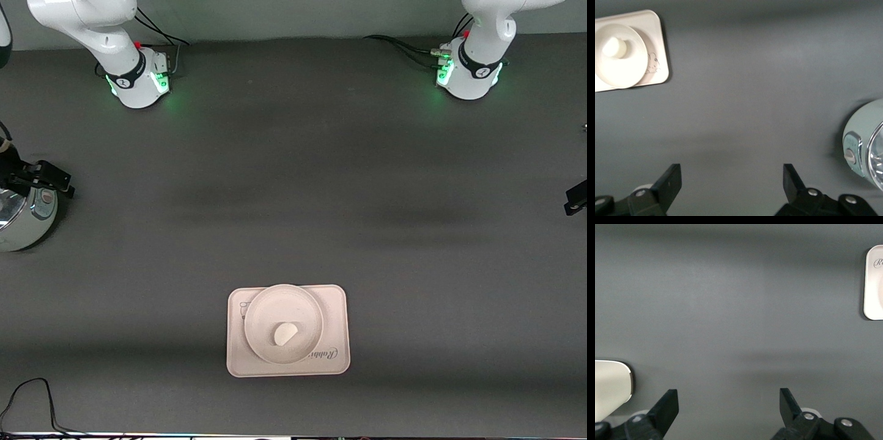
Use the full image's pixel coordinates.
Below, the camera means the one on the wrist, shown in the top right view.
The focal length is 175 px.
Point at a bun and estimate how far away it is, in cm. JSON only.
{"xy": [614, 47], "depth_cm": 51.4}
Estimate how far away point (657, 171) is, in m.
0.616
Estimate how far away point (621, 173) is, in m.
0.631
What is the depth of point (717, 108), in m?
0.561
